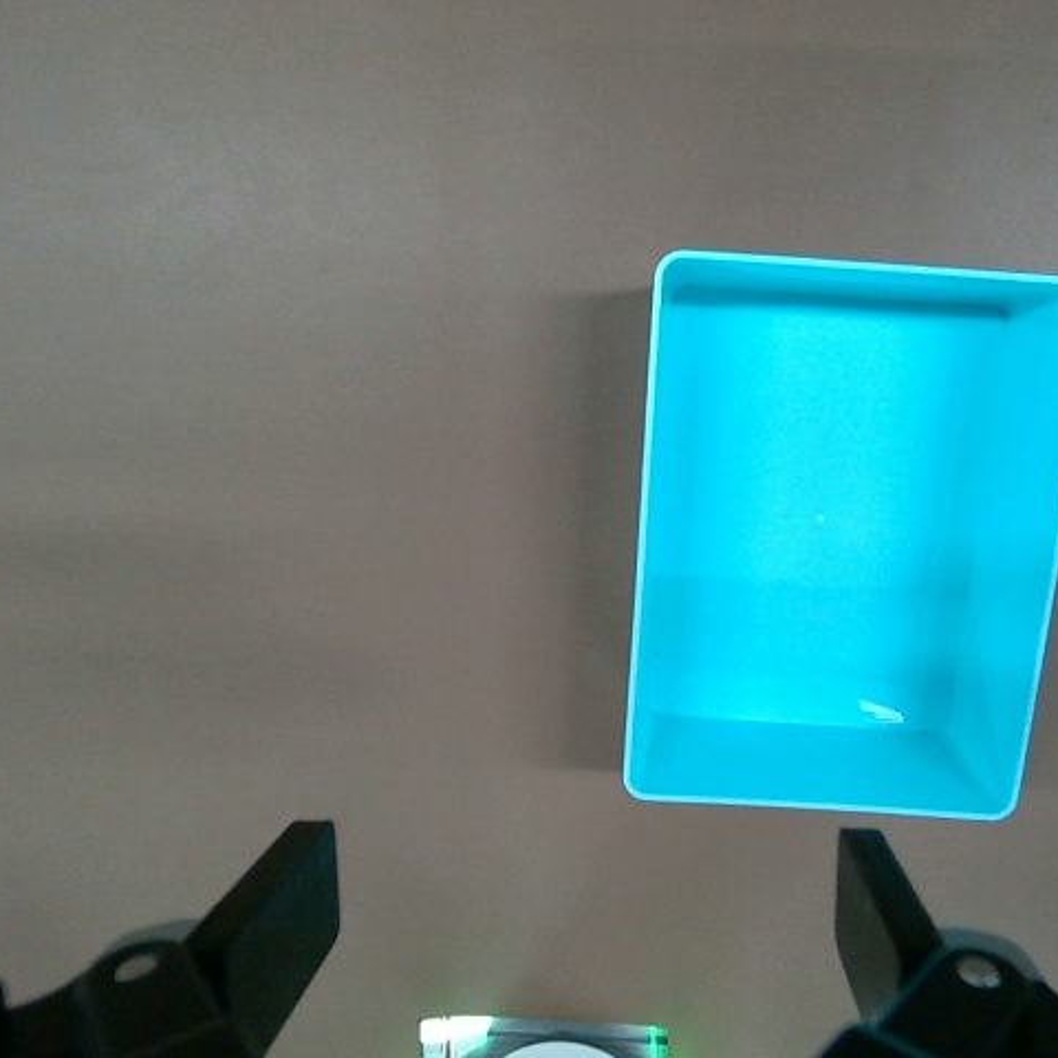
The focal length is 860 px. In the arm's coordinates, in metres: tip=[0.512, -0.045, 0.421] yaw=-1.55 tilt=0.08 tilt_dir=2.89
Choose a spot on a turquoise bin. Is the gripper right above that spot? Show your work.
Turquoise bin: pixel (862, 428)
Spot straight below the gripper: (639, 521)
Offset right in the image ≈ 0.145 m
Offset up in the image ≈ 0.046 m
Image right, in the arm's axes = (cos(yaw), sin(yaw)) = (cos(-1.55), sin(-1.55)) = (0.021, -1.000)
Image up, in the arm's axes = (-sin(yaw), cos(yaw)) = (1.000, 0.021)
Move = offset right × image right + offset up × image up = 0.145 × (0.021, -1.000) + 0.046 × (1.000, 0.021) = (0.049, -0.144) m
New position = tip + move = (0.512, -0.045) + (0.049, -0.144) = (0.561, -0.189) m
Length of the move = √(0.049² + (-0.144)²) = 0.152 m
Lined up (within 0.02 m)? 0.152 ≥ 0.02, so no
